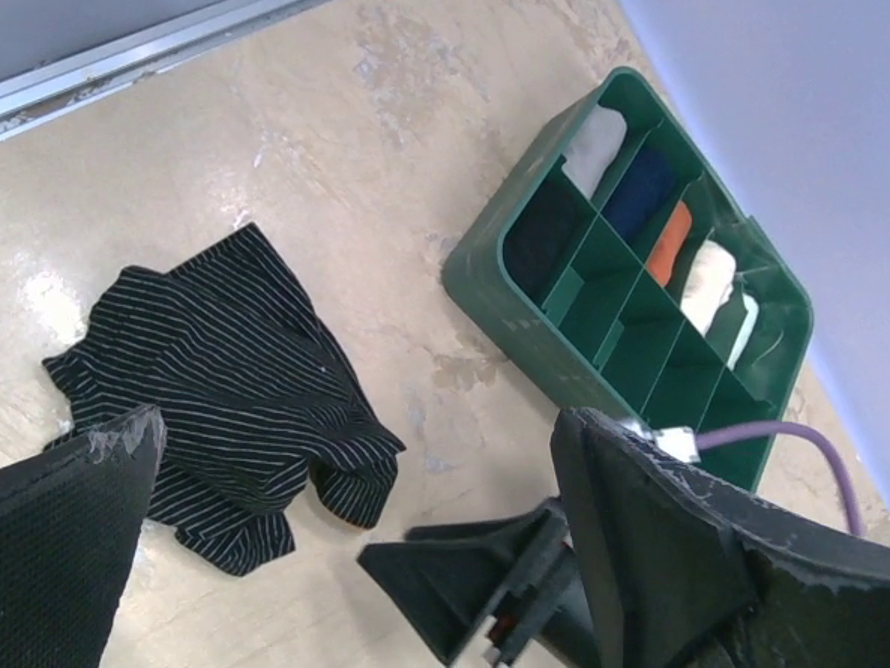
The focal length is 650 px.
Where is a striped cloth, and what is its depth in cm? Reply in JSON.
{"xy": [207, 344], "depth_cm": 35.5}
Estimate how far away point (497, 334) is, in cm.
48.9
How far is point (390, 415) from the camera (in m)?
0.456
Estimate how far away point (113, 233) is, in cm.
38.4
